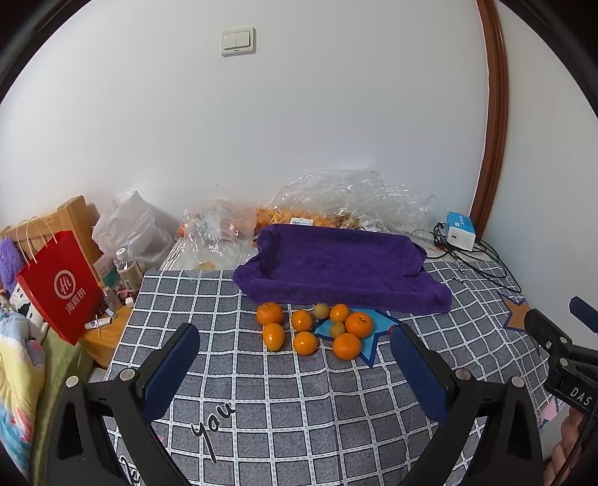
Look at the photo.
<question>Please tell me whether the surface at x=299, y=231 or the surface at x=196, y=243 is farther from the camera.</question>
<answer>The surface at x=299, y=231.</answer>
<question>Checking: how far is the surface at x=464, y=357 from the surface at x=428, y=301? No need to be exact.</question>
<answer>12 centimeters.</answer>
<question>Of the surface at x=272, y=117 and the surface at x=464, y=357, which has the smaller depth?</question>
<answer>The surface at x=464, y=357.</answer>
<question>What depth would a depth sensor at the camera report for the surface at x=428, y=301? No need to be exact.</question>
<answer>35 centimeters.</answer>
<question>For my depth test, please say which of the surface at x=134, y=97 and the surface at x=473, y=334 is the farther object.</question>
<answer>The surface at x=134, y=97.</answer>
